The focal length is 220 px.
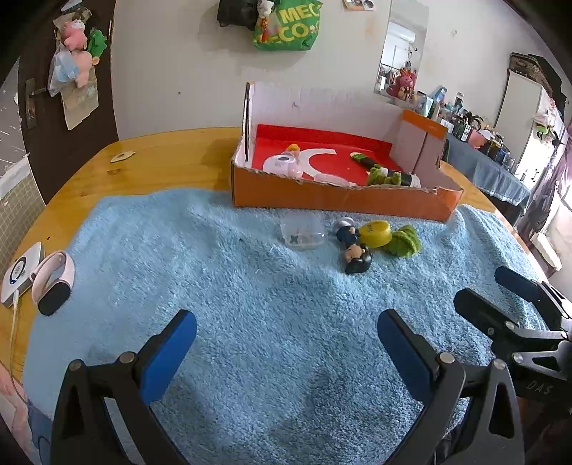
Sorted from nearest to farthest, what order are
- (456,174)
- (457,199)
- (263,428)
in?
(263,428), (457,199), (456,174)

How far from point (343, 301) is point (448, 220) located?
8.78 inches

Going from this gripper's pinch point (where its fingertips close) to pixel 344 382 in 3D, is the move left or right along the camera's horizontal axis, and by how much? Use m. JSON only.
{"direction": "right", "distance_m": 0.035}

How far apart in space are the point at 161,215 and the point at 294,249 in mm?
140

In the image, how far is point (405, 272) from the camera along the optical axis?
18.0 cm

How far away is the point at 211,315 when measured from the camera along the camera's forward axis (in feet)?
0.45

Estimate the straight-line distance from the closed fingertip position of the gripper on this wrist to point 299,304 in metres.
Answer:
0.02

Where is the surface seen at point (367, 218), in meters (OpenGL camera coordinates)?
(0.089, 0.032, -0.229)

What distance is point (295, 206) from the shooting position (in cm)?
22.1

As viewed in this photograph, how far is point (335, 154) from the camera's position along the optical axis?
34.8 centimetres

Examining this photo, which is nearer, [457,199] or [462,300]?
[462,300]

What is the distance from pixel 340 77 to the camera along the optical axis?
1020mm

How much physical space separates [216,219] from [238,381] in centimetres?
14.4

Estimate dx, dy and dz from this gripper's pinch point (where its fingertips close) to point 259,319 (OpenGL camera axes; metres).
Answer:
(-0.018, -0.013, -0.010)

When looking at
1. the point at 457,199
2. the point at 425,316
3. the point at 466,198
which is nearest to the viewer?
the point at 425,316

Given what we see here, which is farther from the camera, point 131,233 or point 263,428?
point 131,233

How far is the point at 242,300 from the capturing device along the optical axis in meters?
0.15

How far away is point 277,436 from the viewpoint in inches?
3.50

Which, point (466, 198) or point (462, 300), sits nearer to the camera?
point (462, 300)

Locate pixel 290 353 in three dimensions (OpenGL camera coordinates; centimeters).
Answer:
(0.2, -6.5, -12.6)

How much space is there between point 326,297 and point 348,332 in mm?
30

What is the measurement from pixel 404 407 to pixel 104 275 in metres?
0.25

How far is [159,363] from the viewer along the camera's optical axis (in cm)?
6.6

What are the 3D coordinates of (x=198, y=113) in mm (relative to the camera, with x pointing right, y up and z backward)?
(-560, 855, -1131)

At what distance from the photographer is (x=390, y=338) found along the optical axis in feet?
0.30

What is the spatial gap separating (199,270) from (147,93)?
60.49 inches

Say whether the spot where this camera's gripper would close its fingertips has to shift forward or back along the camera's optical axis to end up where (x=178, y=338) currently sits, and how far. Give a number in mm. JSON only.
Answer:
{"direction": "back", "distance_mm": 46}
